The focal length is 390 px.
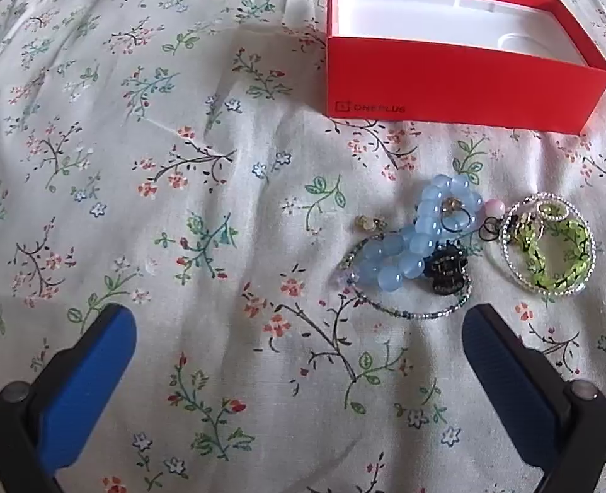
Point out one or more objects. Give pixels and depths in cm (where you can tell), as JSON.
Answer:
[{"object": "empty red box", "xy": [463, 89], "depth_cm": 19.1}, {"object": "pale sheet", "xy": [123, 116], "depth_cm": 22.7}, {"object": "blue bead bracelet", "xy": [407, 243]}]

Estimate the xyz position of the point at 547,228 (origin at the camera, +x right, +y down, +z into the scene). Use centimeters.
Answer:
(13.9, -0.6, 18.8)

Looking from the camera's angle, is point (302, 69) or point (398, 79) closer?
point (398, 79)

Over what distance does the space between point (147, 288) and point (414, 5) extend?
235 millimetres

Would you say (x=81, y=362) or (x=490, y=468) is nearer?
(x=81, y=362)

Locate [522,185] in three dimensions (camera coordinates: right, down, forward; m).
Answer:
(0.128, -0.032, 0.198)

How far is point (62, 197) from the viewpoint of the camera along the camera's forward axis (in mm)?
203

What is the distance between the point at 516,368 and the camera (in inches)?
3.13

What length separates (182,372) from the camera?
16.3cm

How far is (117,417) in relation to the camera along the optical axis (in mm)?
153

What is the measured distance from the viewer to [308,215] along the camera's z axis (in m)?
0.198

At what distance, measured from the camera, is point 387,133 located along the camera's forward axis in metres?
0.219

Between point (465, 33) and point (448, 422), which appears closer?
point (448, 422)

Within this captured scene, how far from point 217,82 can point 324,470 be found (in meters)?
0.228

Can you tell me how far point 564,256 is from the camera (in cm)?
18.0

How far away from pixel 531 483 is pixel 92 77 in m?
0.382

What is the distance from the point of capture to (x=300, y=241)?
19.2cm

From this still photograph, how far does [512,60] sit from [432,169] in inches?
3.07
